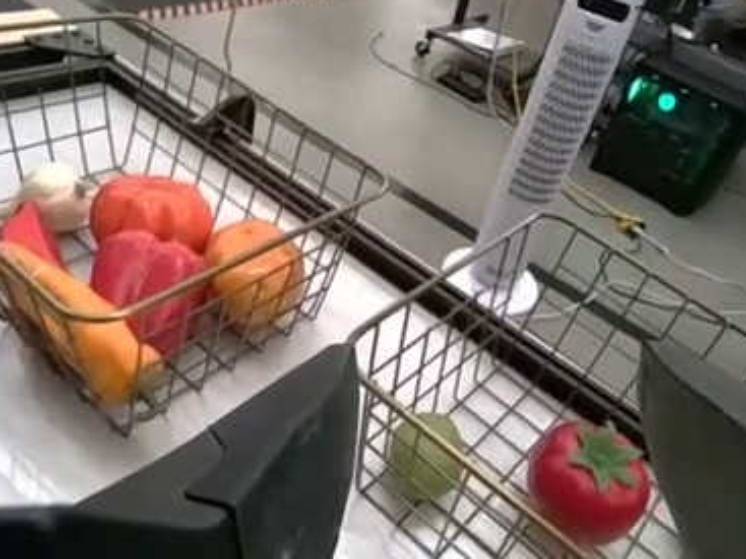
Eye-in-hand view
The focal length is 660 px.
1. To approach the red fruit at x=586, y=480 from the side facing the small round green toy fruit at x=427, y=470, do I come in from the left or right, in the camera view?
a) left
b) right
a
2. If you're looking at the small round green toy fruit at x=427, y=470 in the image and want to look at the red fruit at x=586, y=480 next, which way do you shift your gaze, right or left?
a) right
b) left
a
